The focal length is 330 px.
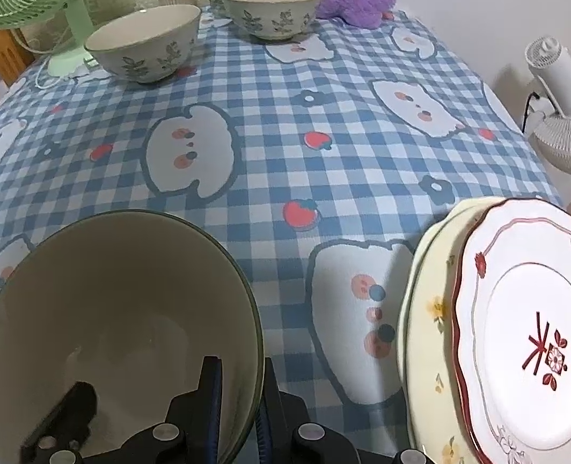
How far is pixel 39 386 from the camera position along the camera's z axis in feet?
0.356

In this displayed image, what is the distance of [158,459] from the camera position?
0.057 metres

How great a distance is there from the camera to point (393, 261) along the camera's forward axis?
20.0 cm

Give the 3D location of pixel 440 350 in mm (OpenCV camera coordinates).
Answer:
(70, 48, 128)

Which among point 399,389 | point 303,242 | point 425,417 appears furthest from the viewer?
point 303,242

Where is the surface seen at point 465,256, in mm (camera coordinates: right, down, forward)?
(88, 8, 144)

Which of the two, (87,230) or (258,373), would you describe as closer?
(258,373)

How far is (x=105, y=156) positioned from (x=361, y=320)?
239 mm

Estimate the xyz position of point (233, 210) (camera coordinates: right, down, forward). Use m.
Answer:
(-0.034, -0.015, 0.218)

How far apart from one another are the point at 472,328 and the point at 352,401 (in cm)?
7.2

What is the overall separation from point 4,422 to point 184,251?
0.359 feet

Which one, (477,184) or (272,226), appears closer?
(272,226)

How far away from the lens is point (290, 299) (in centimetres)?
18.4

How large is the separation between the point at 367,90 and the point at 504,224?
208 millimetres

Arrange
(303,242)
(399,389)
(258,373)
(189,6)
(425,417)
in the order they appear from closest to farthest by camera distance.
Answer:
(258,373) → (425,417) → (399,389) → (303,242) → (189,6)

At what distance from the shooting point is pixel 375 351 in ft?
0.553

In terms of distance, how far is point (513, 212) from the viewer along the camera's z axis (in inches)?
6.38

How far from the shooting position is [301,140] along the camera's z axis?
260 millimetres

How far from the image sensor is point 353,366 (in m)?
0.164

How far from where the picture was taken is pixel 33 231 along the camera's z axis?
0.208 metres

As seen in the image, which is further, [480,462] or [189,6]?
[189,6]

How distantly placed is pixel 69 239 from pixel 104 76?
0.322 metres

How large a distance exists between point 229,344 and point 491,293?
0.466 feet
